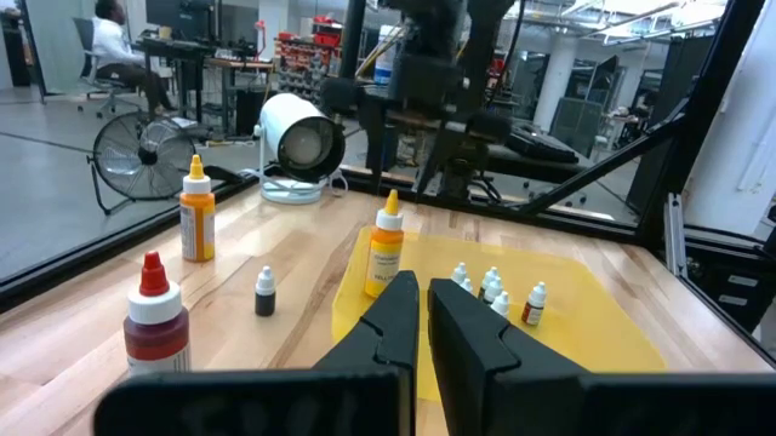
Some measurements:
### If x runs from the photo's left edge rightward, is the white cap seen at (264, 282)'s x minus the bigger yellow bottle seen at (386, 241)'s x positive?
A: yes
B: no
B

### Suppose the image were accidentally flipped horizontally. Would the bigger yellow bottle seen at (386, 241) then show up to the right or left of the white cap seen at (264, 282)?
A: right
B: left
B

